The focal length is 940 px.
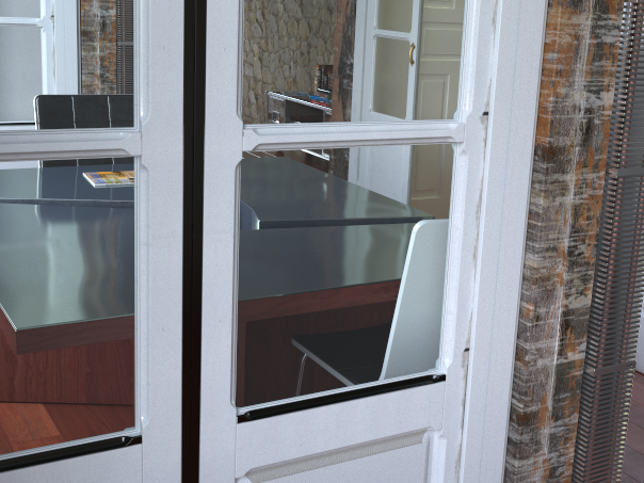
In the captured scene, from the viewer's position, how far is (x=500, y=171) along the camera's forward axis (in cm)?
161

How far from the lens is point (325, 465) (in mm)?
1618

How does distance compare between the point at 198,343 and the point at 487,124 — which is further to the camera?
the point at 487,124

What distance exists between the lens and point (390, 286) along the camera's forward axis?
5.23 feet

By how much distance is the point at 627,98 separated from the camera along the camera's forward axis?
5.51ft

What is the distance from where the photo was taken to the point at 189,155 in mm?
1351

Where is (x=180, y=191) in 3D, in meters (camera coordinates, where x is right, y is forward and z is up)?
(-0.20, 1.36, 0.07)

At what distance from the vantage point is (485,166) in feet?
5.26

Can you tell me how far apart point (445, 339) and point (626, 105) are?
1.78 feet

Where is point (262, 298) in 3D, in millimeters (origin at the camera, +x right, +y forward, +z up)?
(-91, 1483, -87)

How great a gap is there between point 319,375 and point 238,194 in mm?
352

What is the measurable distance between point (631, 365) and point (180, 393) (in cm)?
92

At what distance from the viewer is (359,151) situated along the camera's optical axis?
150cm

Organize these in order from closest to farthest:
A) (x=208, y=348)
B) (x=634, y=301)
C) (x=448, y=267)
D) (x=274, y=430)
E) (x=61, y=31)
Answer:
1. (x=61, y=31)
2. (x=208, y=348)
3. (x=274, y=430)
4. (x=448, y=267)
5. (x=634, y=301)

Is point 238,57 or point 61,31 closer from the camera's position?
point 61,31

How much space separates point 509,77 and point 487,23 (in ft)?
0.32

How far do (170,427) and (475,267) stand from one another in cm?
58

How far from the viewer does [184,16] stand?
4.26 feet

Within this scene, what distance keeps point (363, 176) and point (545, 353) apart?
20.9 inches

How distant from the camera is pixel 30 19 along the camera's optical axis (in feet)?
4.01

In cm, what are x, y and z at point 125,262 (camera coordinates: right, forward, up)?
(-28, 136, -3)

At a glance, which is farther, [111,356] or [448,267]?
[448,267]

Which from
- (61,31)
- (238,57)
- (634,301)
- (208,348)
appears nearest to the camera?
(61,31)
